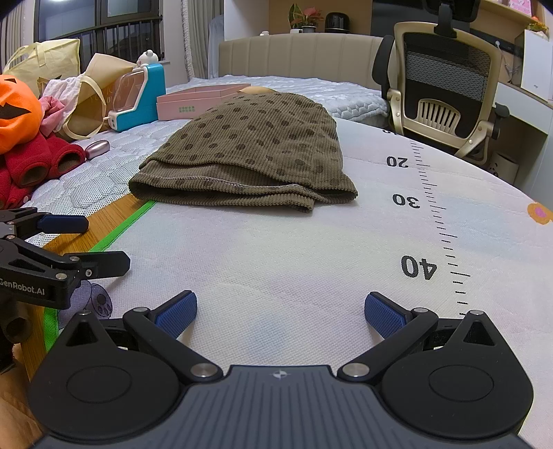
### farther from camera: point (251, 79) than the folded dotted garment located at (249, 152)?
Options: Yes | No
Yes

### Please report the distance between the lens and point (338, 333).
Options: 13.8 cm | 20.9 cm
13.8 cm

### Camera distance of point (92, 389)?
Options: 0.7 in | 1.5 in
1.5 in

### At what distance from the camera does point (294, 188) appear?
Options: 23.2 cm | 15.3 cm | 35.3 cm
23.2 cm

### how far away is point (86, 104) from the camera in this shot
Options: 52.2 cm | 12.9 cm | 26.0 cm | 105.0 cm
52.2 cm

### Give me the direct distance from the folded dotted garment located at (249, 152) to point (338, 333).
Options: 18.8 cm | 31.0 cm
18.8 cm

